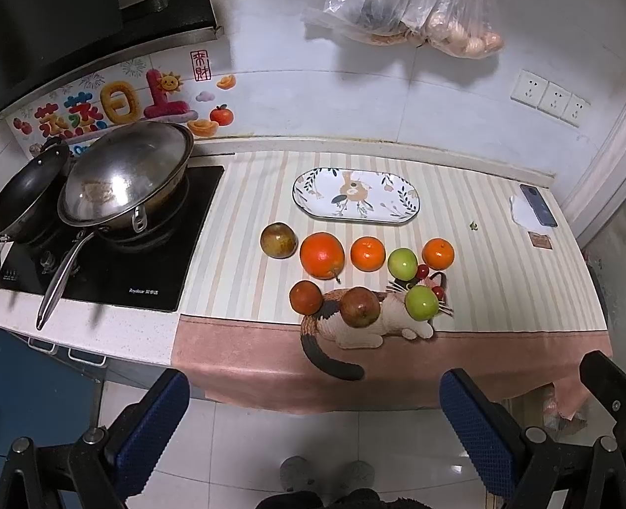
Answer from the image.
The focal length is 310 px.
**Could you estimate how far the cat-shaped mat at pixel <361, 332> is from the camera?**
0.500 m

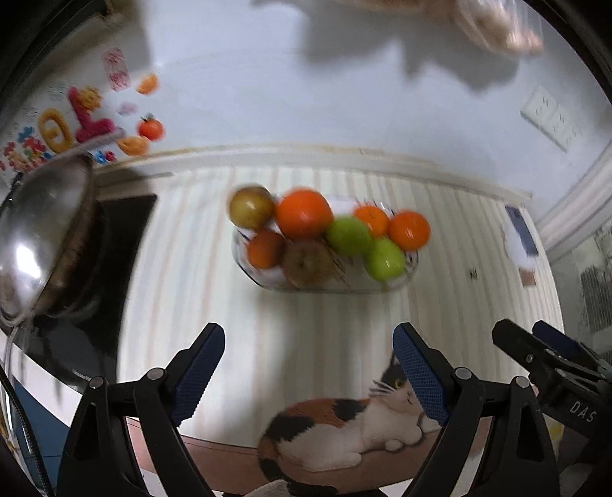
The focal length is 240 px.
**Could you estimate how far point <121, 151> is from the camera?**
0.349 m

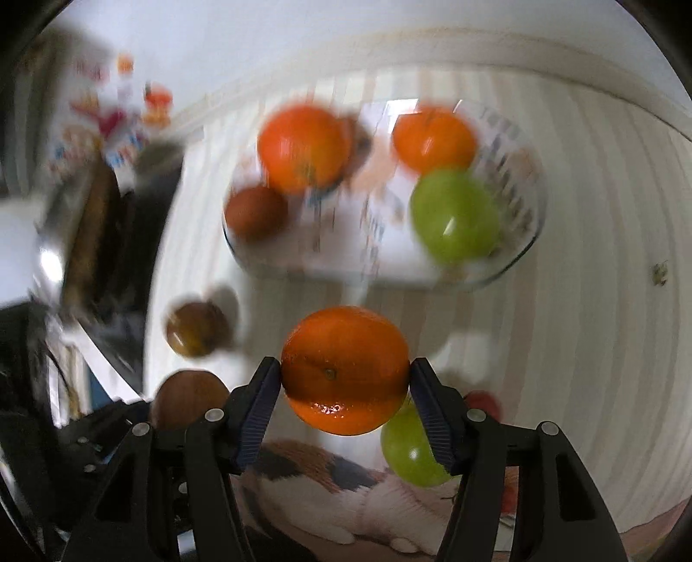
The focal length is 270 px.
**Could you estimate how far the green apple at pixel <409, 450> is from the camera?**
0.135 m

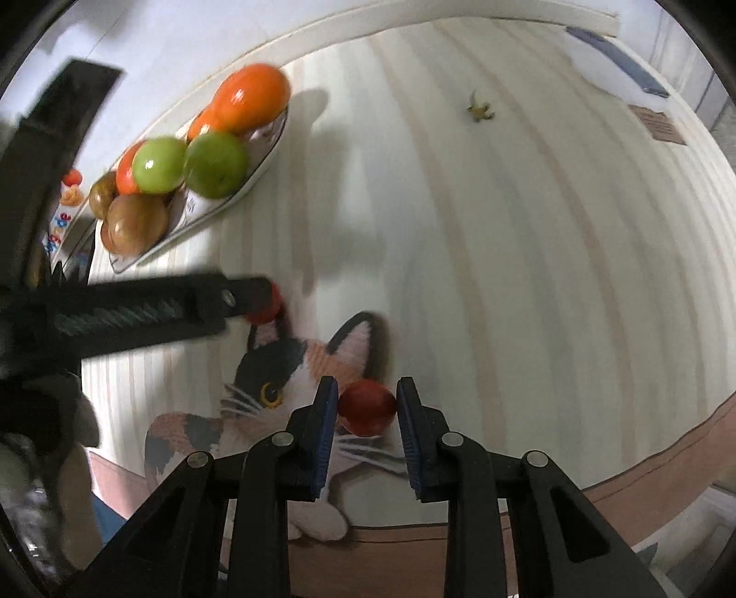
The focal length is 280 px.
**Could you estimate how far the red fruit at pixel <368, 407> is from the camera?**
0.115 m

